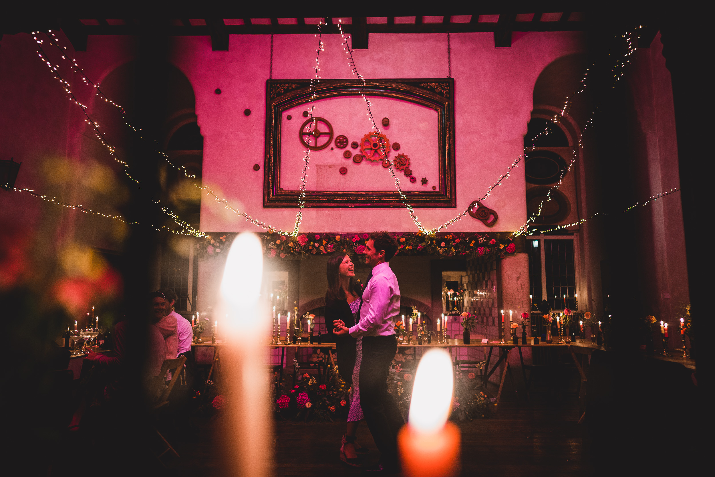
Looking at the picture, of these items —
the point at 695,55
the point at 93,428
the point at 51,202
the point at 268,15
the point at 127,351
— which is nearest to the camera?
the point at 127,351

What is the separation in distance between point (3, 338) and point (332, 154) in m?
5.15

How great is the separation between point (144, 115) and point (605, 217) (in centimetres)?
793

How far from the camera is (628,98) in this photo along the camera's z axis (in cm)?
755

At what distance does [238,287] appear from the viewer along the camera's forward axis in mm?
7527

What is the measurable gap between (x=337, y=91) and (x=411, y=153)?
1.69 m

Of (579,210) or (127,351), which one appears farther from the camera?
(579,210)

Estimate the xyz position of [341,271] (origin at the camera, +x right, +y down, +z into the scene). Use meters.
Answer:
(-0.13, 0.28, 3.65)

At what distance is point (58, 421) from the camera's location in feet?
10.7

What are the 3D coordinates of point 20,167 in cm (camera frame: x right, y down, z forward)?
(-470, -99, 602)

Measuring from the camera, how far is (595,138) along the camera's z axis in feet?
29.3

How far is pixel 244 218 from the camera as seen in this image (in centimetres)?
734

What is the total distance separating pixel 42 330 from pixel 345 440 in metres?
4.32

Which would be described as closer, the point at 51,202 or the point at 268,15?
the point at 268,15

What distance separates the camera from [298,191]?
743 cm

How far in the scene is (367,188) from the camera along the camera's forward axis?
7.45m

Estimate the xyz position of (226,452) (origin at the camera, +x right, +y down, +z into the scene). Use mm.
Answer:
(-1190, 1948, 3928)

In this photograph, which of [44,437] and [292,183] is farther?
[292,183]

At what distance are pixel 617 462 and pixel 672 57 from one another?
7.03 ft

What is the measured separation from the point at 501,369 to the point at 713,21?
20.8 feet

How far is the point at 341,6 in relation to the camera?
246 cm

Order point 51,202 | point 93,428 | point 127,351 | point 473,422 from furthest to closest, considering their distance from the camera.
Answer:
1. point 51,202
2. point 473,422
3. point 93,428
4. point 127,351

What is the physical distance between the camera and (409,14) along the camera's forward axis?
2.53 m
